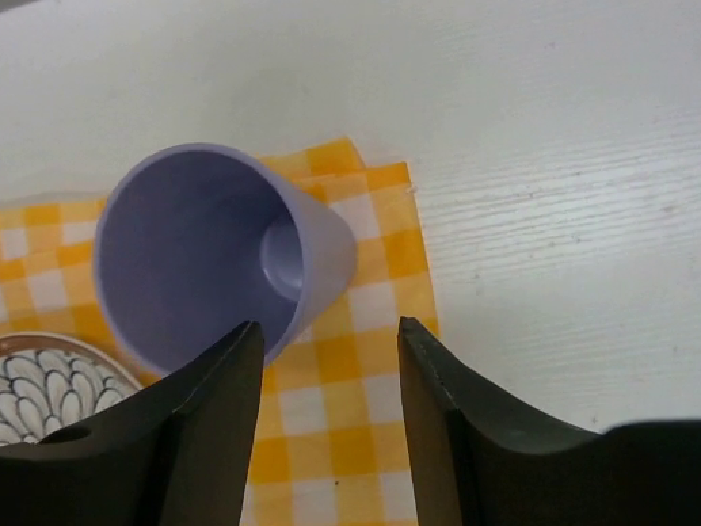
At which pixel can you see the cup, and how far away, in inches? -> column 204, row 251, 10 inches
